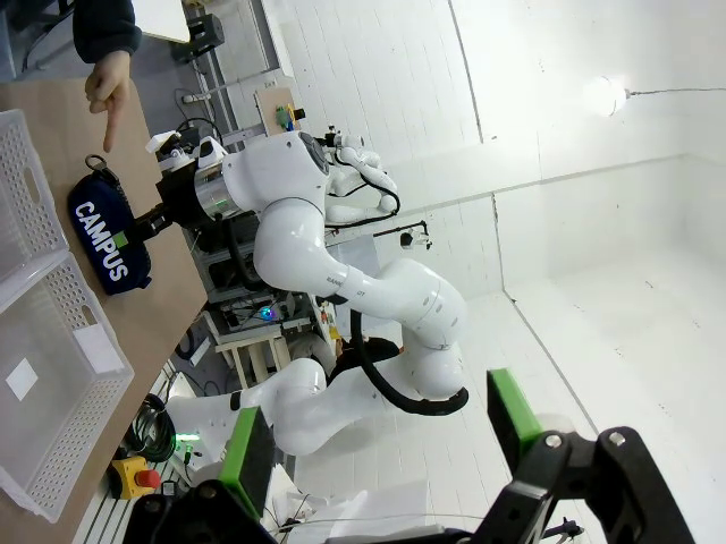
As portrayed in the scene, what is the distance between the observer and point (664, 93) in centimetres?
318.6

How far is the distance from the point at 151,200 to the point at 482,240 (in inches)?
139.25

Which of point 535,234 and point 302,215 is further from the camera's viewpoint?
point 535,234

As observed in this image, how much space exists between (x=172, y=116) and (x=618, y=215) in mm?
4291

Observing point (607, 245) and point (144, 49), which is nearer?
point (144, 49)

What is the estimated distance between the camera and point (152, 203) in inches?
32.59

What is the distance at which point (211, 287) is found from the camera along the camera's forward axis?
269.7 centimetres

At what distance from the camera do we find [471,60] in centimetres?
326.5

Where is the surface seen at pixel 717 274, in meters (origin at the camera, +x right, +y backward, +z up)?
(3.593, -3.079, 0.041)

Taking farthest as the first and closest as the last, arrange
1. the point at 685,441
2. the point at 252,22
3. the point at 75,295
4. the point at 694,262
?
the point at 694,262, the point at 252,22, the point at 685,441, the point at 75,295

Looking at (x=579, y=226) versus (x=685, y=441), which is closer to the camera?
(x=685, y=441)

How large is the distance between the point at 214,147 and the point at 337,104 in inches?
127.30

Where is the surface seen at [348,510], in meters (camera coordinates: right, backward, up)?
(-0.047, -1.102, -0.695)

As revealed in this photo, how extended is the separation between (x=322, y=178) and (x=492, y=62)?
3487 millimetres

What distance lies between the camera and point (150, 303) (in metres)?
0.753

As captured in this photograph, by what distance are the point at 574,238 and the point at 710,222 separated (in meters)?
1.669

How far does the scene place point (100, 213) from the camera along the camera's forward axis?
22.10 inches

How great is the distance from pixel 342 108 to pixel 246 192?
10.787ft

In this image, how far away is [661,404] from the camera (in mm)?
2210

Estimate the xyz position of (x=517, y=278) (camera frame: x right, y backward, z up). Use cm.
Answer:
(160.1, -410.8, 0.6)

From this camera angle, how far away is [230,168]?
52.3 centimetres

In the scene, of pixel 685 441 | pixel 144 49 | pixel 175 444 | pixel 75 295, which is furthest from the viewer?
pixel 144 49

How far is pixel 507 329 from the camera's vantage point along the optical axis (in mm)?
3589
